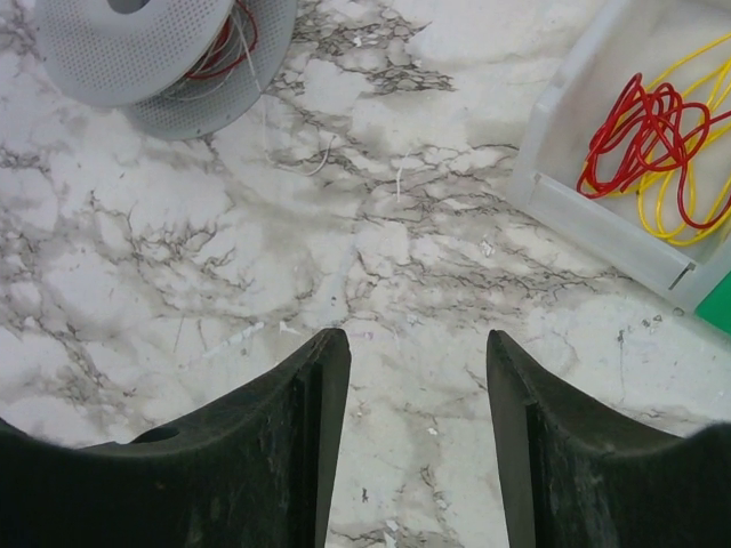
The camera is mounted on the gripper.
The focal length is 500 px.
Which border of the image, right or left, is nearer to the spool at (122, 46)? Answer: left
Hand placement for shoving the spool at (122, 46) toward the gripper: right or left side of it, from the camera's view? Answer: left
